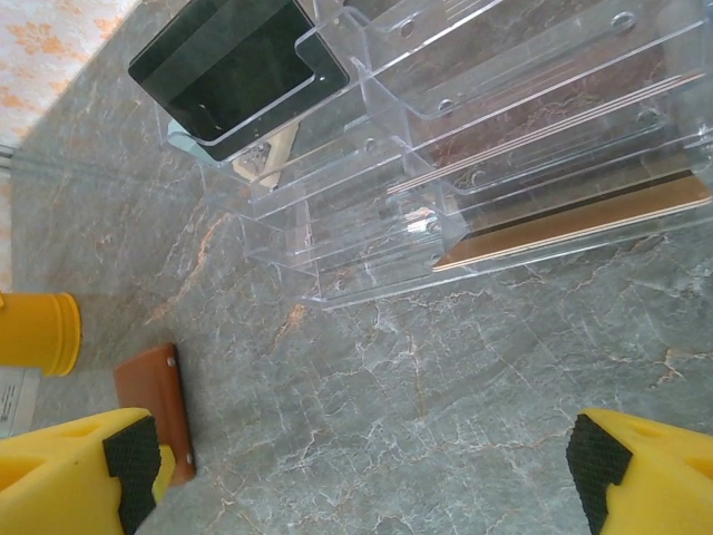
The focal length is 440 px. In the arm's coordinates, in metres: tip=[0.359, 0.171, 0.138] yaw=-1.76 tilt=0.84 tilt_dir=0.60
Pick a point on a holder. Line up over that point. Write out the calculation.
Holder: pixel (157, 402)
Spot straight below the gripper: (535, 367)
Offset right in the image ~ -0.276 m
Offset up in the image ~ -0.047 m
Image right, in the arm's axes = (cos(yaw), sin(yaw)) = (cos(-1.76), sin(-1.76)) = (-0.188, -0.982)
Image up, in the arm's axes = (-sin(yaw), cos(yaw)) = (0.982, -0.188)
Move = offset right * image right + offset up * image up = -0.276 * (-0.188, -0.982) + (-0.047) * (0.982, -0.188) = (0.006, 0.280) m
Goal = tip + move = (0.359, 0.171) + (0.006, 0.280) = (0.365, 0.451) m
Distance to move = sqrt(0.006**2 + 0.280**2) = 0.280 m
Lined up already (within 0.02 m)? 0.280 >= 0.02, so no
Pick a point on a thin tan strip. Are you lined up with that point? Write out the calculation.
Thin tan strip: pixel (579, 223)
Spot straight below the gripper: (535, 367)
Offset right in the image ~ 0.024 m
Offset up in the image ~ 0.057 m
Image right, in the arm's axes = (cos(yaw), sin(yaw)) = (cos(-1.76), sin(-1.76)) = (-0.188, -0.982)
Image up, in the arm's axes = (-sin(yaw), cos(yaw)) = (0.982, -0.188)
Move = offset right * image right + offset up * image up = 0.024 * (-0.188, -0.982) + 0.057 * (0.982, -0.188) = (0.051, -0.034) m
Goal = tip + move = (0.359, 0.171) + (0.051, -0.034) = (0.410, 0.137) m
Distance to move = sqrt(0.051**2 + (-0.034)**2) = 0.061 m
Lined up (within 0.02 m)? 0.061 >= 0.02, so no
